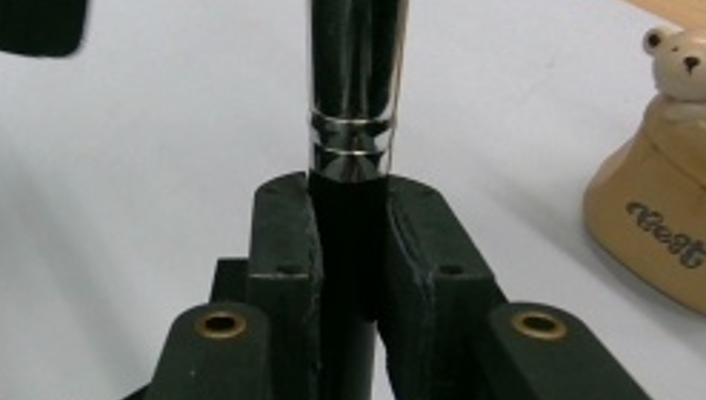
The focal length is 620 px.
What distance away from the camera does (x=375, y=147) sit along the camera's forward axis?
77 millimetres

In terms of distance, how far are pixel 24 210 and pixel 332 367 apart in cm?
23.5

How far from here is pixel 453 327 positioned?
0.230ft

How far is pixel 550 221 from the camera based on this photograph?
0.953 feet

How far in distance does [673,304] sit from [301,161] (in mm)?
171

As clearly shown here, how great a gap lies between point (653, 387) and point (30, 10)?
0.240m

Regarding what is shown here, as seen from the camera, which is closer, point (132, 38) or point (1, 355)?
point (1, 355)

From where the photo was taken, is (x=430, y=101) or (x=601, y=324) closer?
(x=601, y=324)

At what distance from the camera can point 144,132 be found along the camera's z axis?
31.4 centimetres

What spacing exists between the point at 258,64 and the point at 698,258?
9.42 inches

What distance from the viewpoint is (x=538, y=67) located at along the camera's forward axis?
14.62 inches

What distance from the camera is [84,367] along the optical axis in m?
0.225

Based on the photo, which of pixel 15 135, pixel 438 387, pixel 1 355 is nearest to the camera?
pixel 438 387

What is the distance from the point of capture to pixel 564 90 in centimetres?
35.8

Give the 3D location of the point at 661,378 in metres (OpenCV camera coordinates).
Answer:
(0.112, 0.066, 0.241)

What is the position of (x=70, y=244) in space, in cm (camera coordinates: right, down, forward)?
(-12.5, 2.0, 26.3)

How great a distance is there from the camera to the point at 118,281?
252 mm

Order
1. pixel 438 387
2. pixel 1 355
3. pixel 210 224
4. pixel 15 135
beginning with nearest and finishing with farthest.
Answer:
pixel 438 387 → pixel 1 355 → pixel 210 224 → pixel 15 135

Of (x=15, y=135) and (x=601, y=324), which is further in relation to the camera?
(x=15, y=135)

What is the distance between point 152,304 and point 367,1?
207 millimetres

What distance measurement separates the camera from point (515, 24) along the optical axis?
1.319 ft

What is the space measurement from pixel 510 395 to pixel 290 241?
0.096 ft

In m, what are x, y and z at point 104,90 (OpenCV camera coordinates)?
(-0.140, -0.062, 0.337)
